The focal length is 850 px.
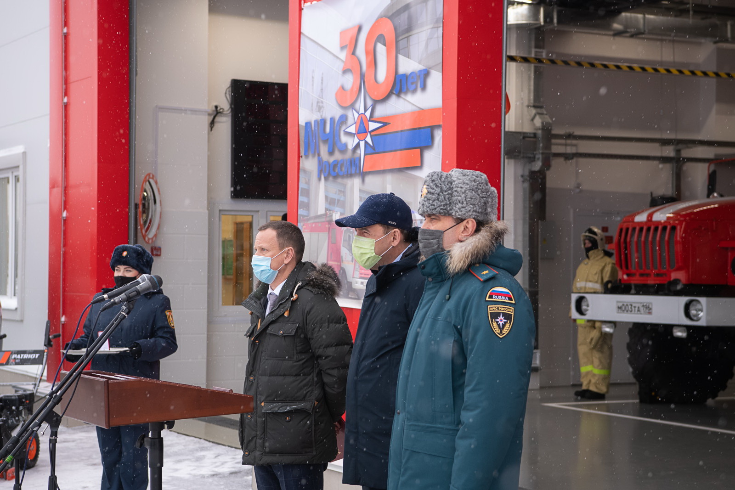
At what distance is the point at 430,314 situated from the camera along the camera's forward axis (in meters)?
2.55

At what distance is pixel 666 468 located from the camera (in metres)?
6.20

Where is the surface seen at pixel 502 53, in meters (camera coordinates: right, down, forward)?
(0.73, -1.04, 4.62)

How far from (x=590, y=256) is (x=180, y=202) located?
498 cm

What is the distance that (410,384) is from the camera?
254 cm

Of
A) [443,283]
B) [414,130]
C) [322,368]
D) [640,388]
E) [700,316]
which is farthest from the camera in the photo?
[640,388]

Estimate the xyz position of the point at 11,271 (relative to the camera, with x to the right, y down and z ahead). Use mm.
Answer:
(-4700, 352, 11273)

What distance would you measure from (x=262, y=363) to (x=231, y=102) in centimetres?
670

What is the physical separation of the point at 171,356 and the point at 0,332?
6.52ft

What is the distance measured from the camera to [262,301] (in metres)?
3.81

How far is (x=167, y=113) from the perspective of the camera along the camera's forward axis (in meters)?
9.29

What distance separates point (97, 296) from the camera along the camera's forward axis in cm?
335

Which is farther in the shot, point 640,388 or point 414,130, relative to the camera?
point 640,388

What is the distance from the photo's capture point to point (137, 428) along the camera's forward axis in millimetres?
4863

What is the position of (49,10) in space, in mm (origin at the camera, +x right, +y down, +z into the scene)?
(-3655, -2697, 9805)

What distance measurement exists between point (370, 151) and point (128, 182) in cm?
436

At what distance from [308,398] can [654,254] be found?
647 centimetres

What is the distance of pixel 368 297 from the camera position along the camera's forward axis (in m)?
3.31

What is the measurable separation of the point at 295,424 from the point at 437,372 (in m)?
1.25

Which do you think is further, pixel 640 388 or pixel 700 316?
pixel 640 388

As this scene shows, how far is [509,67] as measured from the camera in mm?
11391

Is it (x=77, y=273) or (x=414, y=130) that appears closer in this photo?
(x=414, y=130)

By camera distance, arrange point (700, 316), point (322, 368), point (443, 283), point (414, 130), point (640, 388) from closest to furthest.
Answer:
point (443, 283)
point (322, 368)
point (414, 130)
point (700, 316)
point (640, 388)
